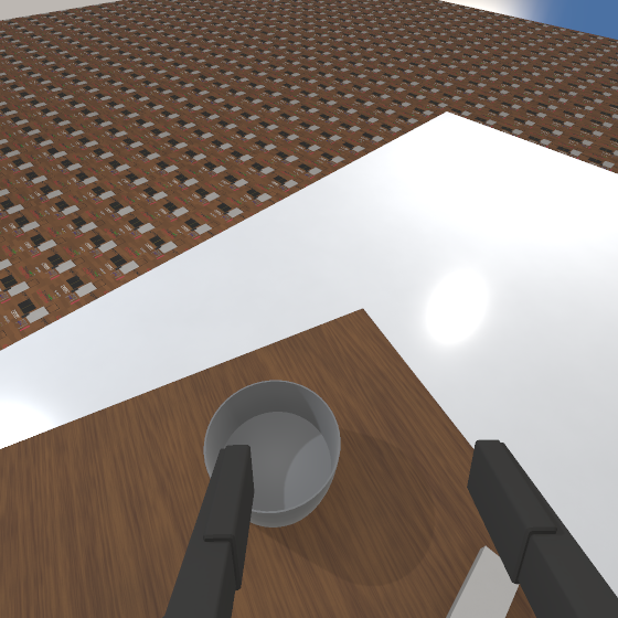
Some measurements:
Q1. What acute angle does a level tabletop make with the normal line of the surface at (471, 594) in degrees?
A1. 90°

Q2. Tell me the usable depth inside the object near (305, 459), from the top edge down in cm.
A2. 4cm

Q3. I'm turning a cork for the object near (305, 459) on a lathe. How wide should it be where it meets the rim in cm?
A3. 8cm

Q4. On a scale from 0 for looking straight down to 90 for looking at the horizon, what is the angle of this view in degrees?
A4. 41°

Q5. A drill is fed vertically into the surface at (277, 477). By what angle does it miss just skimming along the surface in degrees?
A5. 90°

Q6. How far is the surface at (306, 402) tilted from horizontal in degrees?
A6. 88°

